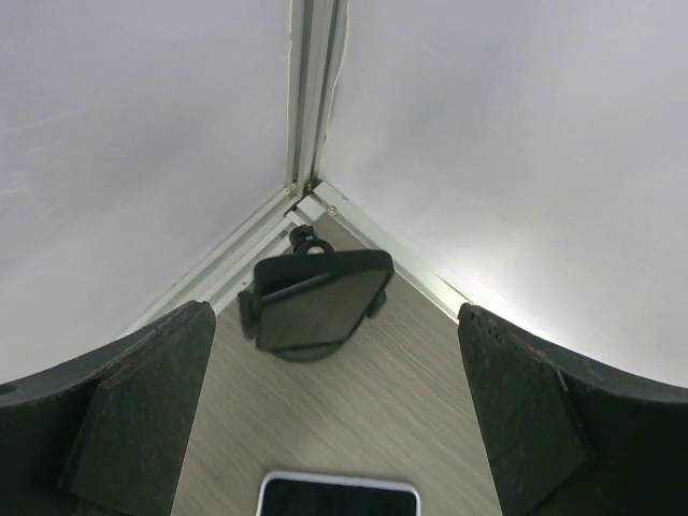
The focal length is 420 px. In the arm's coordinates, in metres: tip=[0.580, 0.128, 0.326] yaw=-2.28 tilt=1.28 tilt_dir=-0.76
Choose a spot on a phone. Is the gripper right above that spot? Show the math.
Phone: pixel (290, 493)
Spot straight below the gripper: (291, 394)
Error right in the picture ≈ 0.003 m
Error up in the picture ≈ -0.087 m
Picture right, in the arm's axes = (cos(yaw), sin(yaw)) = (cos(-2.28), sin(-2.28)) = (-0.651, -0.759)
Picture up, in the arm's axes = (-sin(yaw), cos(yaw)) = (0.759, -0.651)
Move = error right * picture right + error up * picture up = 0.003 * (-0.651, -0.759) + (-0.087) * (0.759, -0.651) = (-0.068, 0.054) m
Target = tip + move = (0.580, 0.128) + (-0.068, 0.054) = (0.512, 0.182) m
Distance to move = sqrt((-0.068)^2 + 0.054^2) = 0.087 m
Lined up (within 0.02 m)? 0.087 >= 0.02, so no
